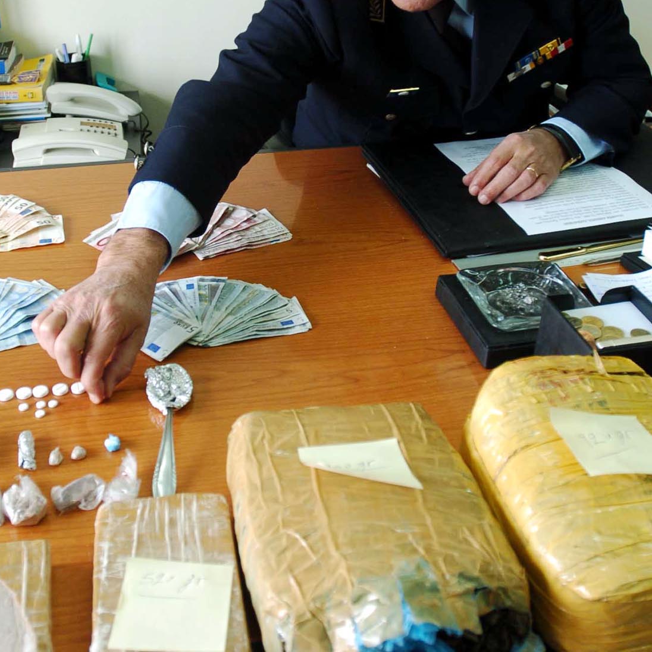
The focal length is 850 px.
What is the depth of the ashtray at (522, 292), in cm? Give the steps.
Edges: (457, 274), (587, 304)
True size across the line of sight ≈ 14.0 cm
Apparent size = √((587 - 457)² + (304 - 274)²) = 133 px
Depth = focal length × true size / apparent size = 850 × 14.0 / 133 = 89.5 cm
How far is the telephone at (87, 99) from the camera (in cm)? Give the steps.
Edges: (45, 96), (141, 108)
True size across the line of sight ≈ 20.2 cm
Apparent size = √((141 - 45)² + (108 - 96)²) = 97 px
Depth = focal length × true size / apparent size = 850 × 20.2 / 97 = 177.0 cm
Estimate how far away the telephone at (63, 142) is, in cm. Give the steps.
Edges: (11, 148), (126, 141)
True size across the line of sight ≈ 21.7 cm
Apparent size = √((126 - 11)² + (148 - 141)²) = 115 px
Depth = focal length × true size / apparent size = 850 × 21.7 / 115 = 160.4 cm
